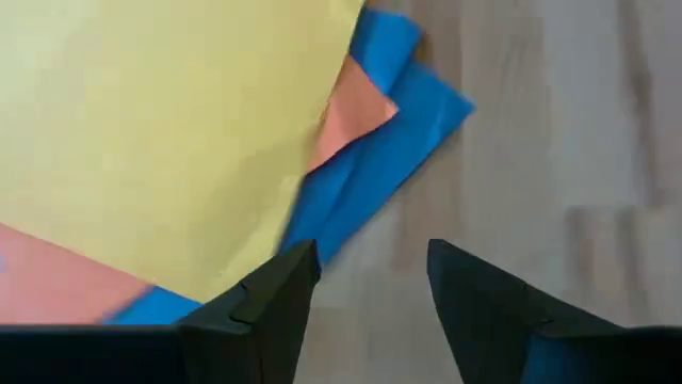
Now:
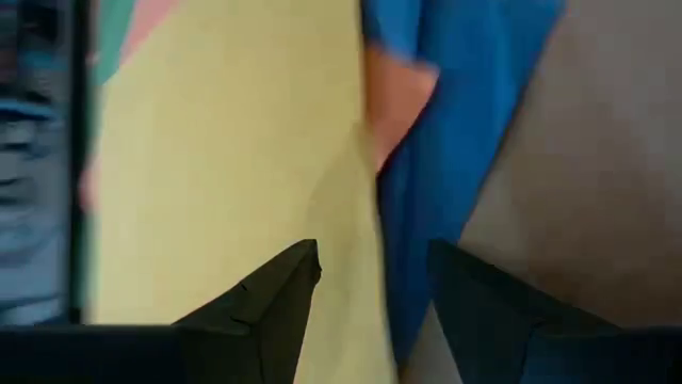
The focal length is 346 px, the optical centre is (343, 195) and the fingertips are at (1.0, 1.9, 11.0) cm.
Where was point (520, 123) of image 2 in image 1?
[428, 168]
